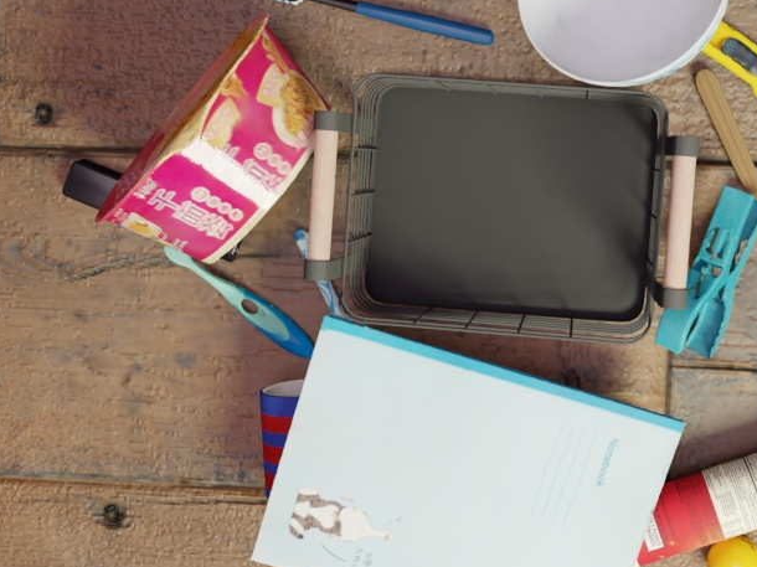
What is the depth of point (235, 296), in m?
0.831
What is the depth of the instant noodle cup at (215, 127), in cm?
76.8
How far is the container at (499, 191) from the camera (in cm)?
76.8
